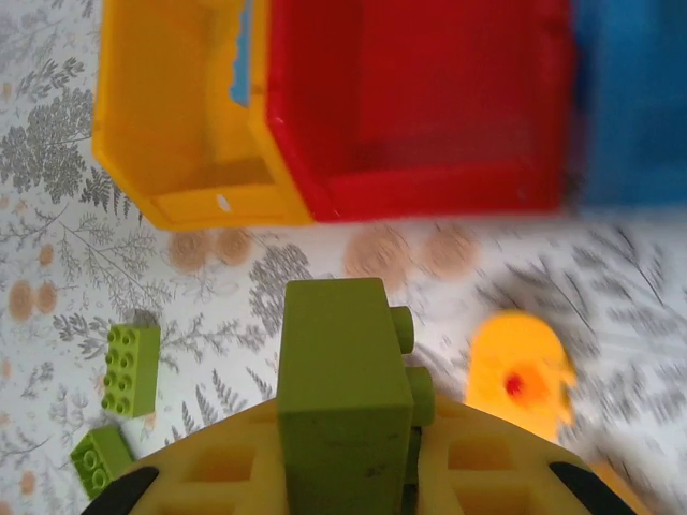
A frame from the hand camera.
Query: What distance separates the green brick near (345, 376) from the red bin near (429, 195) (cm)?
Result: 14.5 cm
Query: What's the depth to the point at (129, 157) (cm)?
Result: 25.0 cm
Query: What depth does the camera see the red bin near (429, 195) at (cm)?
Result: 19.4 cm
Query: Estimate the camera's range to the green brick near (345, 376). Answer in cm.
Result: 6.2 cm
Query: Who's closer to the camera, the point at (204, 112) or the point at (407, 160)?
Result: the point at (407, 160)
